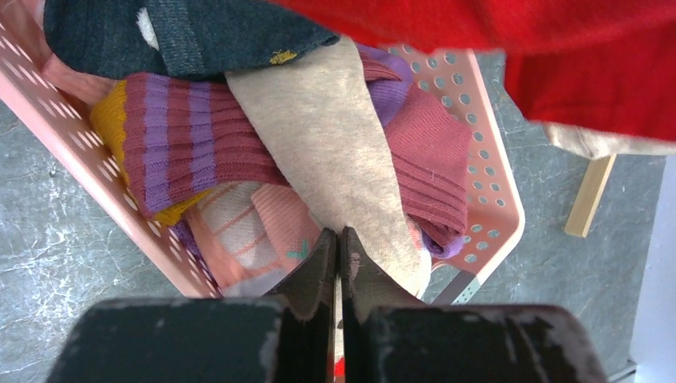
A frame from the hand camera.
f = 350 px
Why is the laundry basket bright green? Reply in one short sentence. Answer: The basket is actually pink, not green.
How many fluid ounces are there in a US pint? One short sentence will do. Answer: There are 16 US fluid ounces in a US pint.
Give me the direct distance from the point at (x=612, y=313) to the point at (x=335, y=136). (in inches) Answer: 25.8 in
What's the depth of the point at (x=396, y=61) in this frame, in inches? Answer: 9.4 in
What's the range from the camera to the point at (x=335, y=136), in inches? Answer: 6.7 in
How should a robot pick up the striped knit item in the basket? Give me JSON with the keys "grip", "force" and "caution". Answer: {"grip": "pinch a loose fold of the knit fabric", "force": "gentle but firm", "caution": "lift slowly, since other clothes lie on top of it and may get dragged along"}
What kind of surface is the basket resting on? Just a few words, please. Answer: A mottled grey floor
